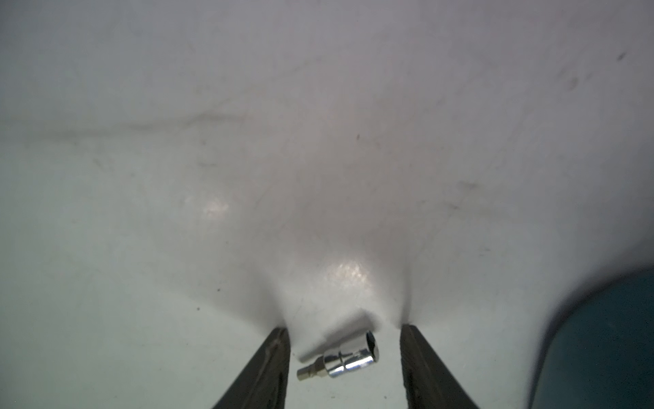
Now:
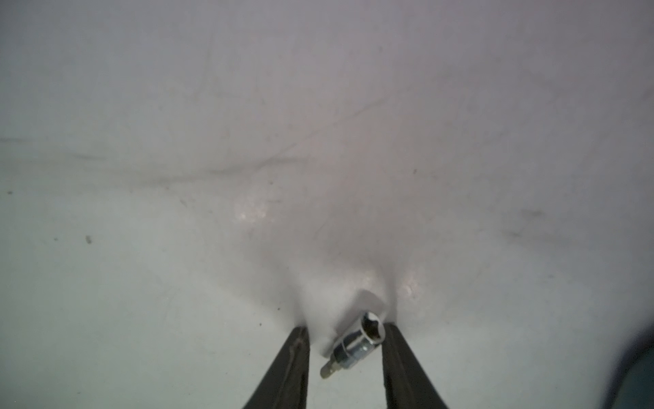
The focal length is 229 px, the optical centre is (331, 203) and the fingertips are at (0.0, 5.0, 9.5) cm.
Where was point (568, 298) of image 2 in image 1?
[502, 271]
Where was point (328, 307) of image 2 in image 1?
[274, 288]
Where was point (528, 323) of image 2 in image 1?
[469, 297]
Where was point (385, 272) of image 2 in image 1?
[332, 248]
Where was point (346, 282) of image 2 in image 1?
[291, 259]
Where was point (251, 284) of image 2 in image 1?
[184, 262]
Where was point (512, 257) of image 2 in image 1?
[453, 230]
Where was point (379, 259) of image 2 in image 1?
[325, 234]
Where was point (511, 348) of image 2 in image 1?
[455, 323]
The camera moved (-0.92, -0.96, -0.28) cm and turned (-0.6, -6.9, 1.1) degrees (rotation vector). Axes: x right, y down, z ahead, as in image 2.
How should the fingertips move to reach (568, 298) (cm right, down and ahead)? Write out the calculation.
In image 1: (502, 271)
Lens distortion: small
Without the rotation = (502, 271) rotated by (0.6, 6.9, -1.1) degrees = (550, 272)
Parallax in y = 272 − 298 = -26 px
Pixels from centre = 272 − 203 = 69 px
Depth = (focal length × move down − pixels from centre × move ahead) ÷ parallax = (229 × (-0.96) − 69 × (-0.28)) ÷ (-26) = (-219.84 − (-19.32)) ÷ (-26) = -200.52 ÷ (-26) = 7.7 cm
Right of the camera ≈ 8.0 cm
Down from the camera ≈ 3.0 cm
Offset = (right, down, depth) − fingertips = (8.0, 3.0, 7.7) − (0.0, 5.0, 9.5) = (8.0, -2.0, -1.8) cm
Would the fingertips close on that exact spot? no
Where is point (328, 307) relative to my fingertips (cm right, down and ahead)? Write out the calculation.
In image 1: (274, 288)
Lens distortion: small
Without the rotation = (274, 288) rotated by (0.6, 6.9, -1.1) degrees = (304, 284)
Parallax in x = 304 − 328 = -24 px
Pixels from centre = 304 − 331 = -27 px
Depth = (focal length × move right − pixels from centre × move ahead) ÷ parallax = (229 × (-0.92) − (-27) × (-0.28)) ÷ (-24) = (-210.68 − 7.56) ÷ (-24) = -218.24 ÷ (-24) = 9.1 cm
Right of the camera ≈ -0.1 cm
Down from the camera ≈ 3.9 cm
Offset = (right, down, depth) − fingertips = (-0.1, 3.9, 9.1) − (0.0, 5.0, 9.5) = (-0.1, -1.1, -0.4) cm
Would the fingertips close on that exact spot? maybe
